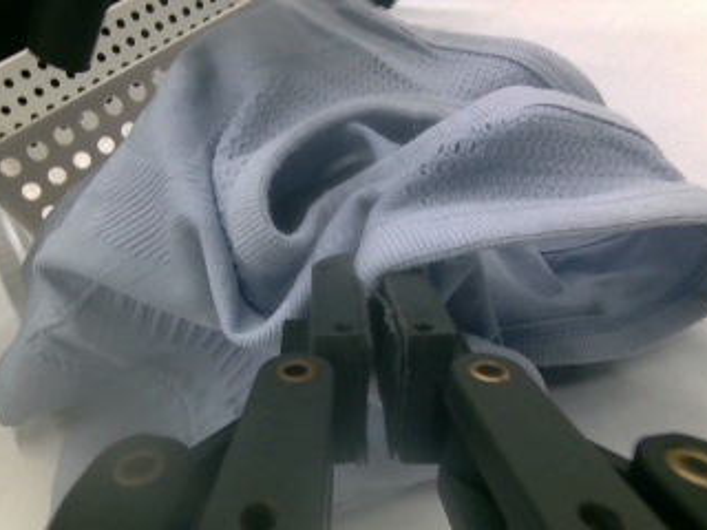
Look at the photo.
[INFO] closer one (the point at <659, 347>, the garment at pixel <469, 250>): the garment at pixel <469, 250>
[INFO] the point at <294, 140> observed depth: 14 centimetres
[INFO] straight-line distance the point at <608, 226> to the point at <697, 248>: 4 centimetres
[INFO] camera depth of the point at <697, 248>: 12 centimetres
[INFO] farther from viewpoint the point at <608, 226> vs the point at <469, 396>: the point at <608, 226>
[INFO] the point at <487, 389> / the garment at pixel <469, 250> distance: 4 centimetres
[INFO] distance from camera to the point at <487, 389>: 7 centimetres
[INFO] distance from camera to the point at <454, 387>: 7 centimetres
